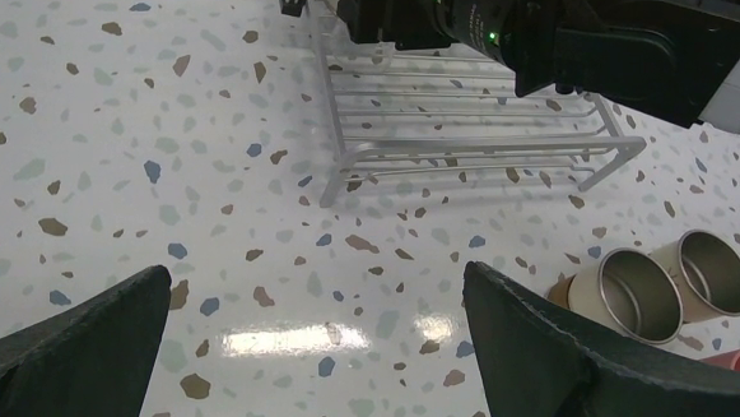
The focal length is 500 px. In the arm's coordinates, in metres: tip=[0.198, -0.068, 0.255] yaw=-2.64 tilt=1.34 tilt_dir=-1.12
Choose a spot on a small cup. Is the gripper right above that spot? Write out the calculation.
Small cup: at (627, 293)
Spot straight below the gripper: (244, 379)
Error right in the picture ≈ 0.325 m
Error up in the picture ≈ 0.077 m
Picture right, in the arm's axes = (cos(yaw), sin(yaw)) = (cos(-2.64), sin(-2.64)) = (-0.877, -0.481)
Picture up, in the arm's axes = (-sin(yaw), cos(yaw)) = (0.481, -0.877)
Move = error right * picture right + error up * picture up = 0.325 * (-0.877, -0.481) + 0.077 * (0.481, -0.877) = (-0.248, -0.224) m
Goal = tip + move = (0.198, -0.068) + (-0.248, -0.224) = (-0.050, -0.292) m
Length of the move = sqrt((-0.248)^2 + (-0.224)^2) = 0.334 m
Lined up (within 0.02 m)? 0.334 >= 0.02, so no
